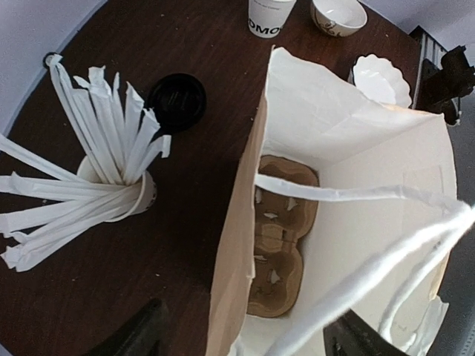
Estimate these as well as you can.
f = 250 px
Tell me how the hand must move, in its own frame, to be at the black lid at (177, 99). Head 10.8 cm to the left, 5.9 cm up and 32.0 cm forward.
Find the offset of the paper bag at (315, 122) from the fingertip point, expressed in the gripper frame. Approximately 5.2 cm to the right, 5.6 cm up and 12.2 cm forward.
